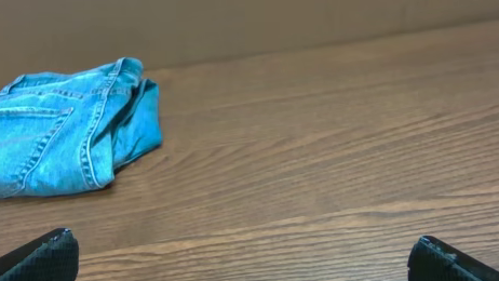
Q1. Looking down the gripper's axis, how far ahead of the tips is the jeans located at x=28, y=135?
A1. 27 cm

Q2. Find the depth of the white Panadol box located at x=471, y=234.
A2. This photo doesn't show any white Panadol box.

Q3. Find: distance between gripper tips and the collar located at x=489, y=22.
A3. The camera can't see the collar from here.

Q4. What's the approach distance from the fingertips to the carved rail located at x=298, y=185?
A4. I don't see any carved rail in this image.

